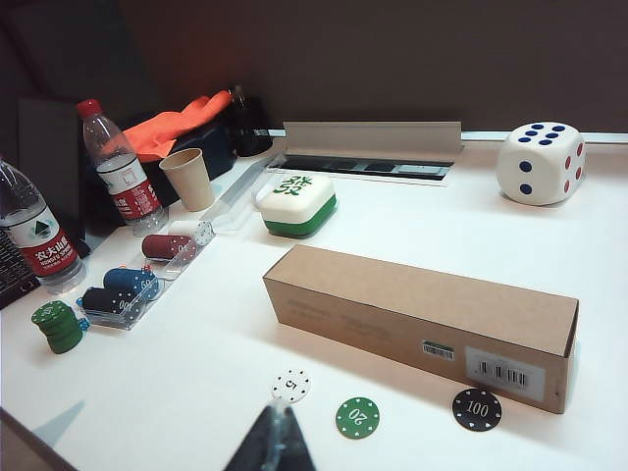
Prompt: Which of point (350,183) and point (525,242) is at the front, depth-wise?
Response: point (525,242)

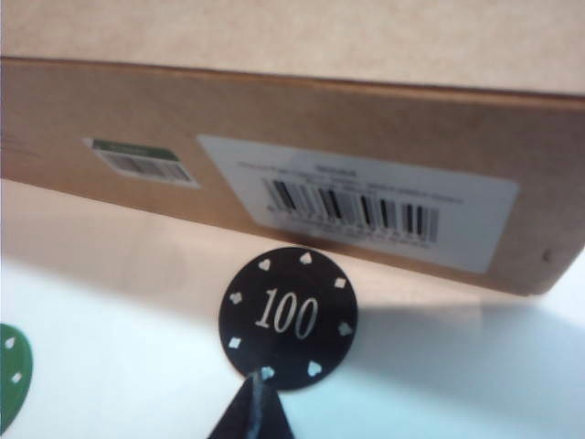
Prompt: Which of point (145,76) and point (304,227) is at the front, depth-wise?
Response: point (145,76)

